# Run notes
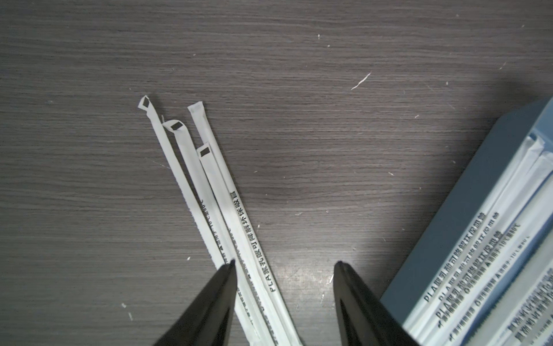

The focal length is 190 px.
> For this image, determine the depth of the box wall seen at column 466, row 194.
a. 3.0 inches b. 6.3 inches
b
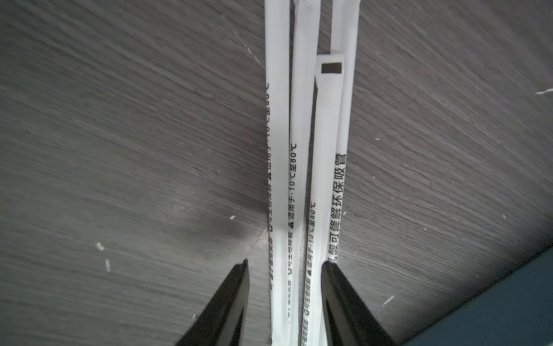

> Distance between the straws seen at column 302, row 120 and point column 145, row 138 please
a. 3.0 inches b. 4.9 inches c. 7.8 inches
a
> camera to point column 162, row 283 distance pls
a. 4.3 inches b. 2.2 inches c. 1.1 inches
a
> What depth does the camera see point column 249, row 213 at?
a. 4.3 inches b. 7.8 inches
a
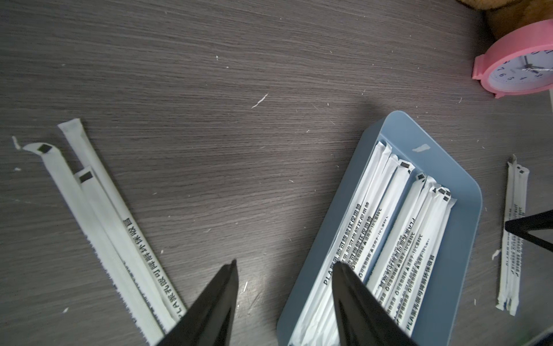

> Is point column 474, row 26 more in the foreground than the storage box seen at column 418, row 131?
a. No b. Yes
a
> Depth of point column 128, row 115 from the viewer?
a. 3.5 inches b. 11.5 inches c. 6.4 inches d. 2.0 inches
c
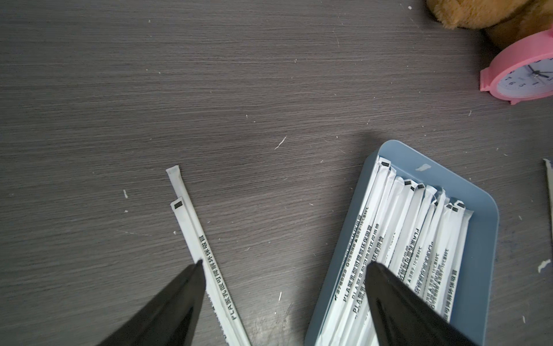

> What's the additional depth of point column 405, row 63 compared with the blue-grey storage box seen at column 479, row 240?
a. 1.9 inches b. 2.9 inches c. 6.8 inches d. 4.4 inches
b
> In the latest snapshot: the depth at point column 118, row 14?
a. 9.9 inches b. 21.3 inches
a
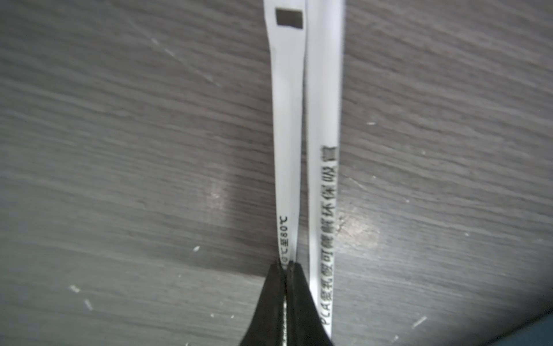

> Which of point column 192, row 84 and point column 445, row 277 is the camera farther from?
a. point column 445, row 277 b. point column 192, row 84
a
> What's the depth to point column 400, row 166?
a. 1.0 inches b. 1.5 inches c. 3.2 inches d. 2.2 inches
c
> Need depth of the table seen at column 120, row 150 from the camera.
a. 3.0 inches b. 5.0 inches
a
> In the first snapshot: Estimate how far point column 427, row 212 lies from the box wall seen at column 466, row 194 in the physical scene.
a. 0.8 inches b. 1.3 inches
b
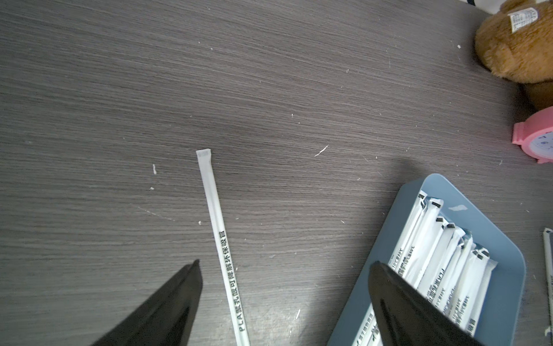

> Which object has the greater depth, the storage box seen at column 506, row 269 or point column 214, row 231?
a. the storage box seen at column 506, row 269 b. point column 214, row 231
a
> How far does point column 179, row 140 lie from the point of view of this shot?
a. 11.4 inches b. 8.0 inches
b
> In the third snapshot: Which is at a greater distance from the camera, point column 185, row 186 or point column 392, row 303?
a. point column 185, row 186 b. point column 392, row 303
b
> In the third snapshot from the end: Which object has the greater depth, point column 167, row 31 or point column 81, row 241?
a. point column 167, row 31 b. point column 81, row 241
a
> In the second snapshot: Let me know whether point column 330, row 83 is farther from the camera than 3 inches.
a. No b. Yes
b
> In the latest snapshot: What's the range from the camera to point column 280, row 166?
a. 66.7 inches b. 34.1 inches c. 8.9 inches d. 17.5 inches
c
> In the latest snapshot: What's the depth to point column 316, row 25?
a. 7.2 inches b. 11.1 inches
b
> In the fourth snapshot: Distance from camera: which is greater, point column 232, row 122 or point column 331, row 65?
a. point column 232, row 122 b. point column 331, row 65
b
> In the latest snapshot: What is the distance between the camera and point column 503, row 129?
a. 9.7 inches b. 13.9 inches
b
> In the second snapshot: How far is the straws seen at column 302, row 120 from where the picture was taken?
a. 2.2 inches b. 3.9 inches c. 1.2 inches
b
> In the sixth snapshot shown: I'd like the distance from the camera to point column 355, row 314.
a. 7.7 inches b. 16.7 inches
a
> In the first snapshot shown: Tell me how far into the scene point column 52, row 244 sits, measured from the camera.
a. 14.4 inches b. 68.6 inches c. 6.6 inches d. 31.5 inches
c
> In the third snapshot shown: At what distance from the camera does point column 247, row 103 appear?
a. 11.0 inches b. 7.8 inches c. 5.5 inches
b
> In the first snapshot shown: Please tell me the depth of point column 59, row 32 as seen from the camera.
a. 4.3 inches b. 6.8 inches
b
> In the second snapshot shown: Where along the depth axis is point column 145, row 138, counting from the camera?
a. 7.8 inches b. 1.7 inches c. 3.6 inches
c
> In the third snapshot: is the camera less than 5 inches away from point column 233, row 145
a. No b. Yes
a
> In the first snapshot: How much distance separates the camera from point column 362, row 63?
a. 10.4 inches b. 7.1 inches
b
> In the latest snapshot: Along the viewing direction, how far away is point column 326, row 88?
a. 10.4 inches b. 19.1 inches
a
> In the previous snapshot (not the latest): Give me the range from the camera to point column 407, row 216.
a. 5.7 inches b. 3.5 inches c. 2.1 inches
b
